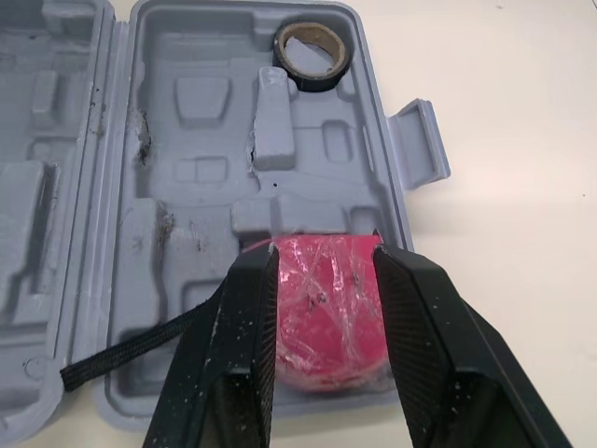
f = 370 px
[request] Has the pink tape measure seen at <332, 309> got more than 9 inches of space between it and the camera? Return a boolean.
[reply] false
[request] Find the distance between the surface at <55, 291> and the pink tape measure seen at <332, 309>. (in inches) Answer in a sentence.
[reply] That's roughly 3.9 inches.
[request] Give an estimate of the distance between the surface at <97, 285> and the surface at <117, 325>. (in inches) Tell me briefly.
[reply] Roughly 0.6 inches.
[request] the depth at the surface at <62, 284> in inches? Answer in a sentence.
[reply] I'd estimate 5.0 inches.
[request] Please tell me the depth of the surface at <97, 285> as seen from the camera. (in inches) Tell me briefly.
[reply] 5.2 inches or so.
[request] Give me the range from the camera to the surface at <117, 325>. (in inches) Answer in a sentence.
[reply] The surface at <117, 325> sits about 5.1 inches away.
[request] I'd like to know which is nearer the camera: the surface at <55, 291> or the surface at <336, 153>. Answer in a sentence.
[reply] The surface at <55, 291> is closer to the camera.
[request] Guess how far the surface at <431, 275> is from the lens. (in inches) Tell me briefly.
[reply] Close to 2.9 inches.
